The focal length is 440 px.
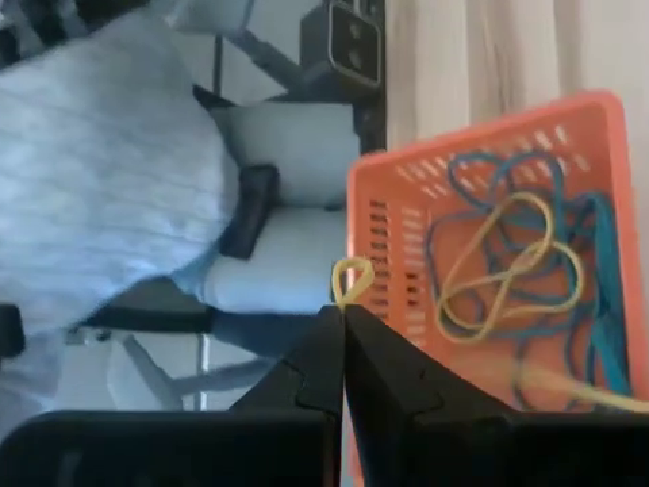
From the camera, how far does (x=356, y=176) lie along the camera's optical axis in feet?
0.711

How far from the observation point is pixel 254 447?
0.117ft

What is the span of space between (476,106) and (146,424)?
9.54 inches

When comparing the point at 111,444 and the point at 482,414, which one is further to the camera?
the point at 482,414

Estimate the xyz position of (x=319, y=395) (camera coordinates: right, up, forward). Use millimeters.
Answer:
(-1, -22, 63)

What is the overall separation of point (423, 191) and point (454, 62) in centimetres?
8.0

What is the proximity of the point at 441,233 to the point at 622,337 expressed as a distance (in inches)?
3.81

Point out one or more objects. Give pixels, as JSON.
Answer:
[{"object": "yellow band", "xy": [349, 279]}]

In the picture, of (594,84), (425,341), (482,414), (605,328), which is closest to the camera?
(482,414)

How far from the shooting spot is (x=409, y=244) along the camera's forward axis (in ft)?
0.783

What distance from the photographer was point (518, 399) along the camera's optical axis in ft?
0.678

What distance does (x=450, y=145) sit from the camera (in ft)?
0.616

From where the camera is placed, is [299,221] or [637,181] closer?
[637,181]

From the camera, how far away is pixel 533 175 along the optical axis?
19.3 cm

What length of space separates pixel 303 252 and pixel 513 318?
37.3 centimetres

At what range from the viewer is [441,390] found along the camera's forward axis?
0.066 meters

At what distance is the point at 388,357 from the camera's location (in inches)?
3.04

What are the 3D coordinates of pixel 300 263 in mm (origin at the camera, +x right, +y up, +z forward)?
(-31, -25, 565)
